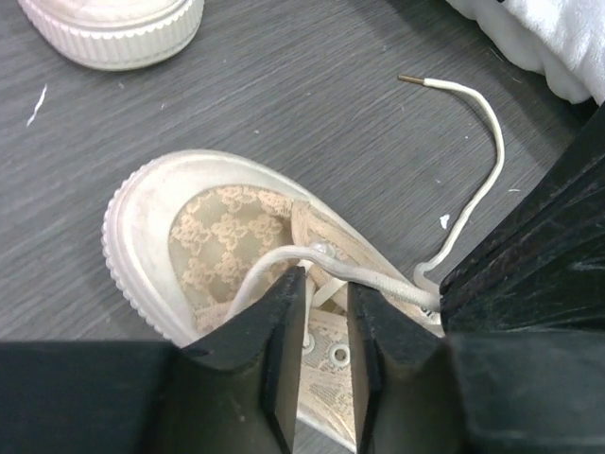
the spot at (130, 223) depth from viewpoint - 17.0 centimetres
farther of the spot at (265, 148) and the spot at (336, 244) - the spot at (265, 148)
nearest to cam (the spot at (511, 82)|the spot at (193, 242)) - the spot at (193, 242)
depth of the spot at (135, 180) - 17.7 centimetres
